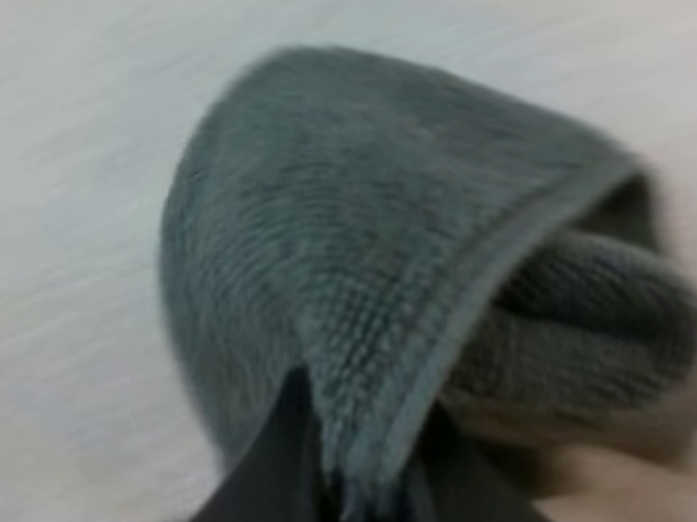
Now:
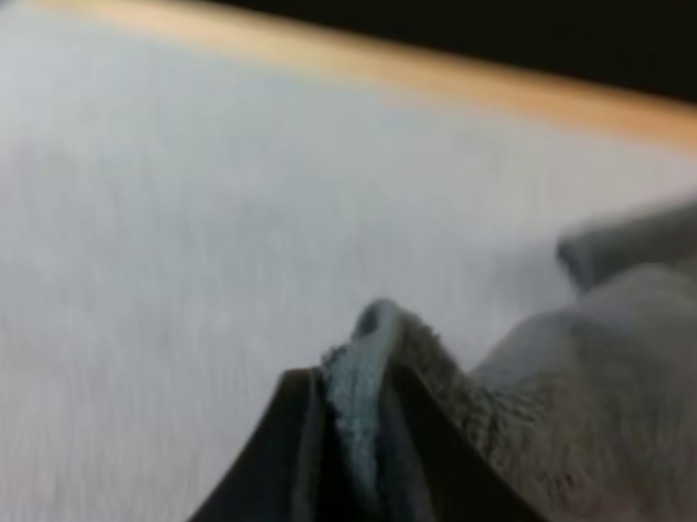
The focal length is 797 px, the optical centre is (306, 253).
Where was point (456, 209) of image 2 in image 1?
out of view
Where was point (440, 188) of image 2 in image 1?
out of view
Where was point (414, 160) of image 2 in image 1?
out of view
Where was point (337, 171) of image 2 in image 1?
out of view
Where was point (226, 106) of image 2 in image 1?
out of view
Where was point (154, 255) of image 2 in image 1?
out of view
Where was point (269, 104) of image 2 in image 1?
out of view
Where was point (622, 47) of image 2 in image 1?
out of view
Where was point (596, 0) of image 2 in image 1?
out of view
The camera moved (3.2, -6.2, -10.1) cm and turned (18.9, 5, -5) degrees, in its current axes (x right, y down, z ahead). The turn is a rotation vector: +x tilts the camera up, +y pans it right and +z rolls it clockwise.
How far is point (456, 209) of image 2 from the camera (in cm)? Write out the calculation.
Match in image 1: out of view, so can't triangulate
Depth by eye ≈ 51.0 cm
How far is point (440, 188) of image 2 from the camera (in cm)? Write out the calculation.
Match in image 1: out of view, so can't triangulate
Depth by eye ≈ 52.2 cm
